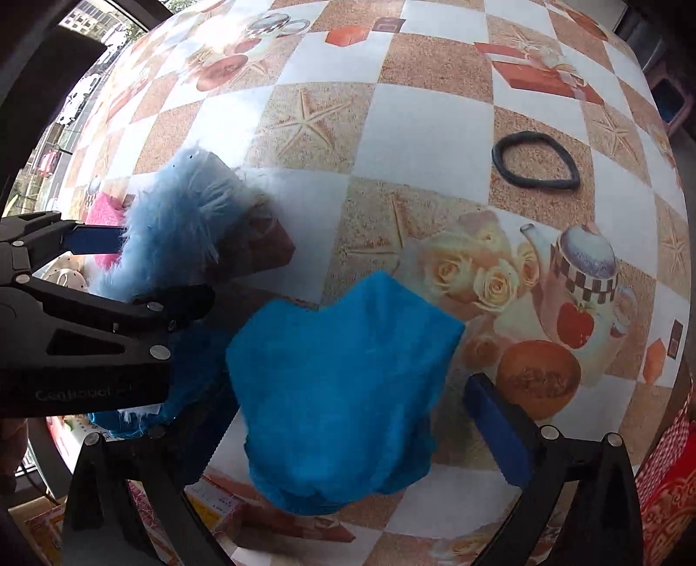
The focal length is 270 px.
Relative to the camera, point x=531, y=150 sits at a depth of 10 cm.
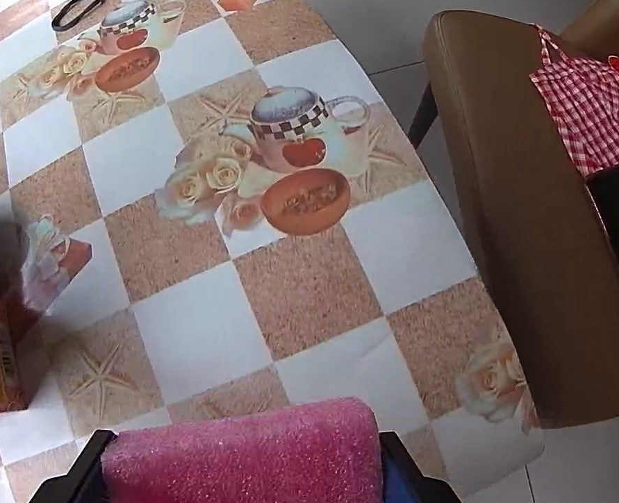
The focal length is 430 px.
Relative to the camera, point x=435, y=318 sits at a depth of 23 cm.
